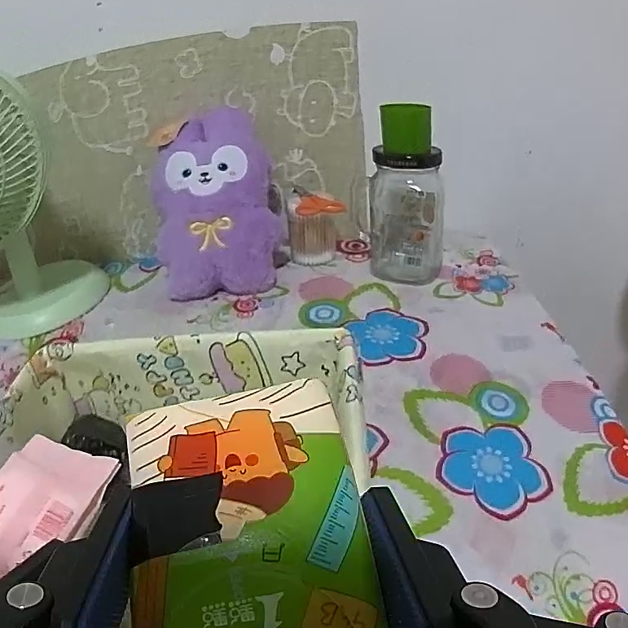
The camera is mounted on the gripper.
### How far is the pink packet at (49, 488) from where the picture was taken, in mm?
141 mm

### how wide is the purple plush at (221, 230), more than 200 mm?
No

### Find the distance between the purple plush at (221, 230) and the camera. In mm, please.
507 mm

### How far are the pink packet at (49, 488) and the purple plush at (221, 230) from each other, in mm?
409 mm

